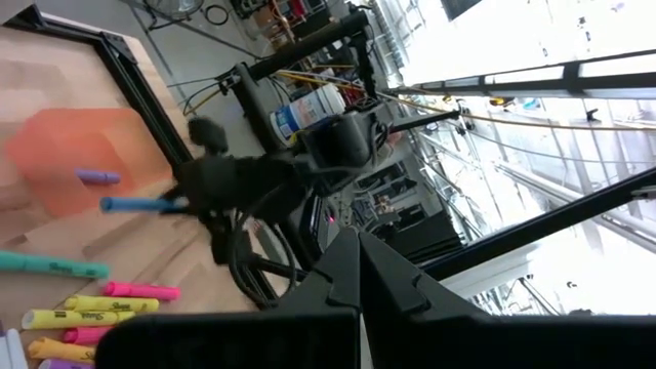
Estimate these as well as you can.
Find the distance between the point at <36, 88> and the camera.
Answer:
46.7 centimeters
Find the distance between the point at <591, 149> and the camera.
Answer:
305.7 centimeters
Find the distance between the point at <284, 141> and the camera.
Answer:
103.1 centimeters
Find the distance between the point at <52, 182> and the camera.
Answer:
40.9 centimeters
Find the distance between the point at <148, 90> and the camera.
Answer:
71.8 centimeters
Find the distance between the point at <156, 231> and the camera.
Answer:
56.7 centimeters
